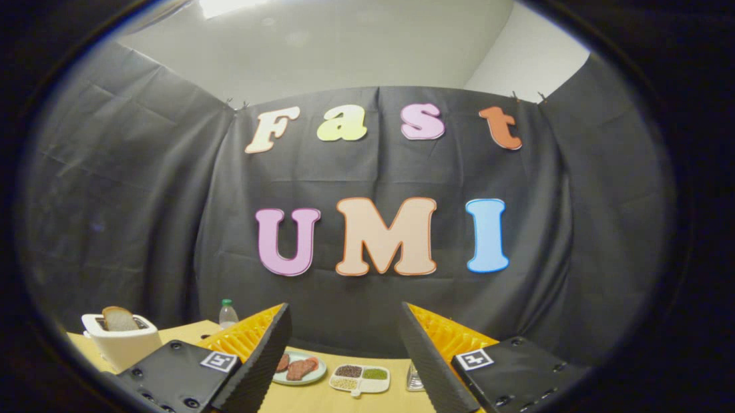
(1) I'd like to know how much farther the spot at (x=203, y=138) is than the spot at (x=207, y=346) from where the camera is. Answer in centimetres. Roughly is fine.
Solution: 81 centimetres
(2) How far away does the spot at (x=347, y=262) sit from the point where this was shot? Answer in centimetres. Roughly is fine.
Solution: 72 centimetres
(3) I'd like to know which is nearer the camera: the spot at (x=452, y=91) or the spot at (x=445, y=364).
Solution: the spot at (x=445, y=364)
